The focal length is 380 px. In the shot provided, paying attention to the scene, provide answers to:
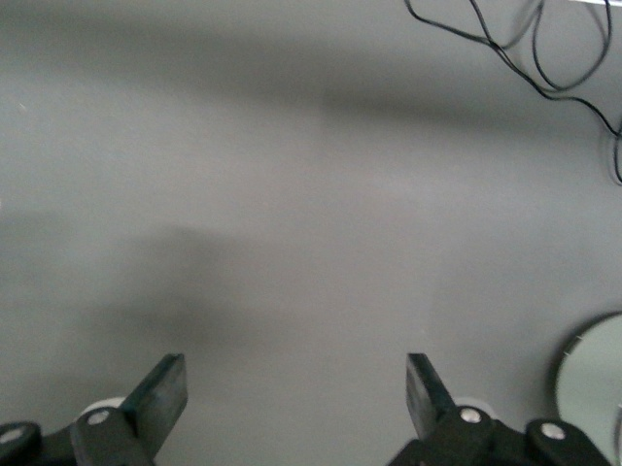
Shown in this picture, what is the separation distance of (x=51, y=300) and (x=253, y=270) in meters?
0.325

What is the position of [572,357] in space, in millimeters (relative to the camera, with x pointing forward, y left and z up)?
(540, -376, -179)

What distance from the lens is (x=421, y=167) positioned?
552mm

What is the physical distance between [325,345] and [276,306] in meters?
0.096

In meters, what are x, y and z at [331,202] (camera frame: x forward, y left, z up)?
(0.561, -0.027, 0.048)

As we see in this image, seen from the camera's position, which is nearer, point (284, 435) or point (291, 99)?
point (291, 99)

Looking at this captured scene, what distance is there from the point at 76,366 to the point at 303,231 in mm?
425

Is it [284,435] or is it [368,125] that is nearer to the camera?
[368,125]

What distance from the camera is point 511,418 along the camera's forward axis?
1.917 feet

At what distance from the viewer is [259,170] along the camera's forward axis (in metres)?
0.560

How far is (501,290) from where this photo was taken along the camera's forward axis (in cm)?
56.6

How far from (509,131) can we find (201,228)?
478mm

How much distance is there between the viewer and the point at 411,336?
57.6 centimetres

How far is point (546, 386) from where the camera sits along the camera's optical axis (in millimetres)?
578

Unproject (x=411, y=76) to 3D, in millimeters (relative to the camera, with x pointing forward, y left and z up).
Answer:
(541, -141, 229)

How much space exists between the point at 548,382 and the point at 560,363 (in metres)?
0.035

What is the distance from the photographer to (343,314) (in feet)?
1.889

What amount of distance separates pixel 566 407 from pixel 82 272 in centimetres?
75.4

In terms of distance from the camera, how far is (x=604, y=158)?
0.543 m

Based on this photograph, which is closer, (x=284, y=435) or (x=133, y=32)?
(x=133, y=32)

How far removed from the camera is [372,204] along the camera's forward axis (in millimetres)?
559
